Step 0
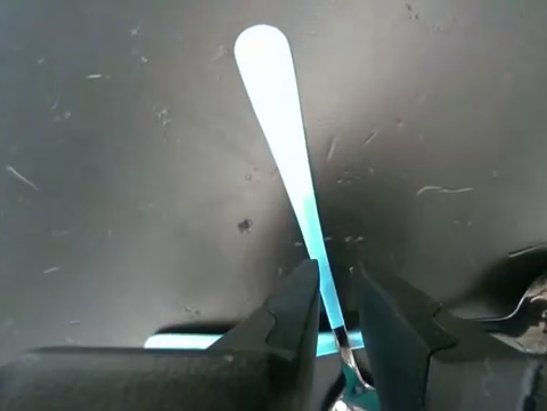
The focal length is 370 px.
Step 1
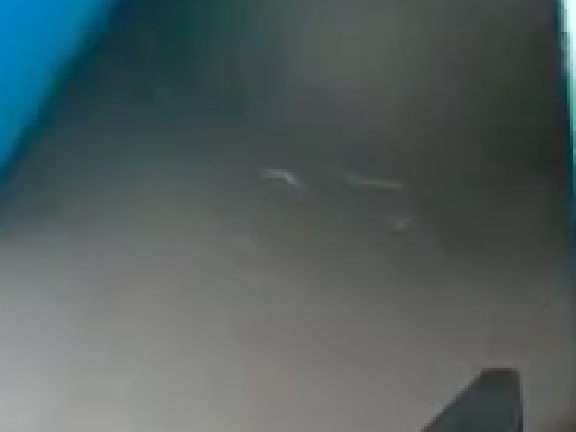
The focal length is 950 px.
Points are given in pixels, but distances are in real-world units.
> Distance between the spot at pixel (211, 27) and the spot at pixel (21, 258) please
4.9 centimeters.
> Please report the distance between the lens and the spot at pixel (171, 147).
15.1 centimeters.
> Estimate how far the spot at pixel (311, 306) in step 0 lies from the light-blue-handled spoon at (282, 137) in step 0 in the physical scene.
6.6 centimeters.
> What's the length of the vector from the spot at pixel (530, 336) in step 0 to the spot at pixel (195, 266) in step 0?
11.5 centimeters.
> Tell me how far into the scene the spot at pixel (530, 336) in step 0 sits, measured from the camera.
11.2 centimeters.
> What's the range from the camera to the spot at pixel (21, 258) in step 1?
16.2 centimeters.
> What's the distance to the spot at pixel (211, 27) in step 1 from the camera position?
14.4 centimeters.
